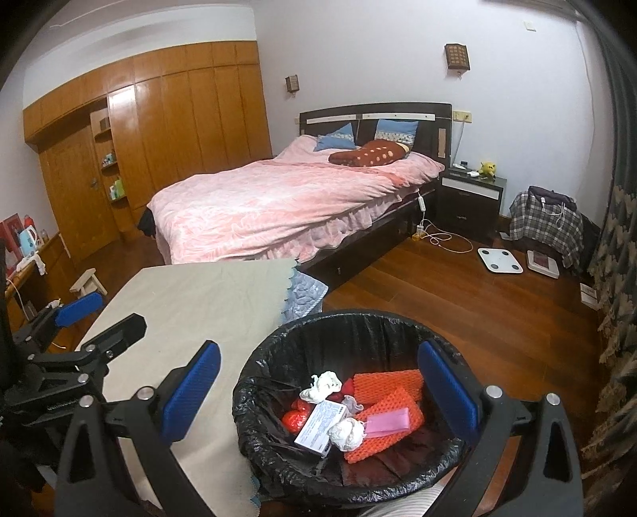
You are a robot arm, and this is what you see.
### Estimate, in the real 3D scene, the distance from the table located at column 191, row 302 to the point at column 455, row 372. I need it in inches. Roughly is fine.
22 in

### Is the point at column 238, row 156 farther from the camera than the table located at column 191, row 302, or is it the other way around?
The point at column 238, row 156

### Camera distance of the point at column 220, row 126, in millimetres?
2864 mm

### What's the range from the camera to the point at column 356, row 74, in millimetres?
1920 mm

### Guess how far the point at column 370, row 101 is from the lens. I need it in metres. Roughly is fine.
2.01 m

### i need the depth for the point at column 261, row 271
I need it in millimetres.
606 mm

